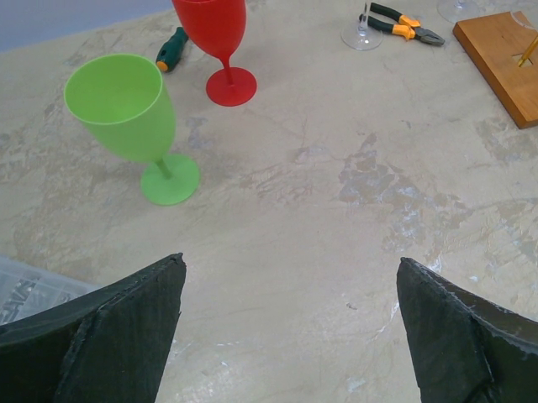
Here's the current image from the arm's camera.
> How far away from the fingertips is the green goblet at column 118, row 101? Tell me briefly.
31.3 centimeters away.
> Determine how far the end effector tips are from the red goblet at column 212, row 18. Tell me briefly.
34.4 centimeters, roughly.
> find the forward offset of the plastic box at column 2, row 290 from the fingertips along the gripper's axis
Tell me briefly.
9.9 centimeters.
